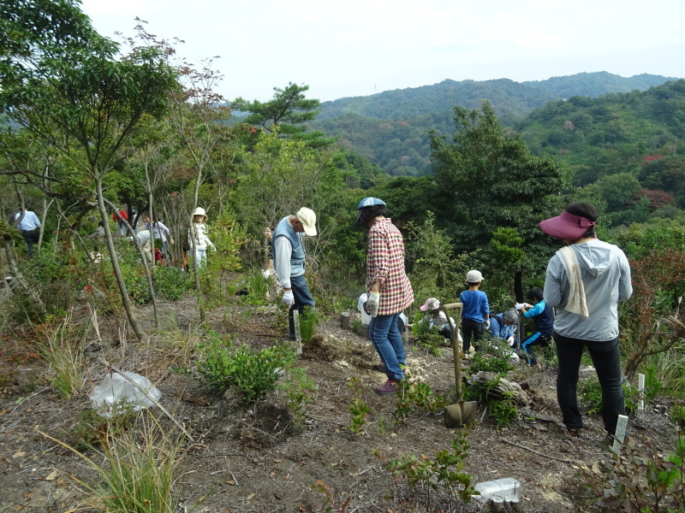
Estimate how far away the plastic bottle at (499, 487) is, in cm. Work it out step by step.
Edges: (474, 489), (520, 489)
Physical size ≈ 24.4 cm
Apparent size = 520 - 474 = 46 px
Focal length ≈ 440 px
Depth = focal length · physical size / apparent size = 440 · 24.4 / 46 = 233.4 cm
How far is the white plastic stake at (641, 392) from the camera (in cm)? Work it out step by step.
Edges: (641, 373), (640, 411)
Physical size ≈ 29.3 cm
Apparent size = √((641 - 640)² + (411 - 373)²) = 38 px
Depth = focal length · physical size / apparent size = 440 · 29.3 / 38 = 339.3 cm
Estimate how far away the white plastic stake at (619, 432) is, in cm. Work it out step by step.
Edges: (624, 415), (616, 455)
Physical size ≈ 23.3 cm
Apparent size = √((624 - 616)² + (455 - 415)²) = 41 px
Depth = focal length · physical size / apparent size = 440 · 23.3 / 41 = 250.0 cm
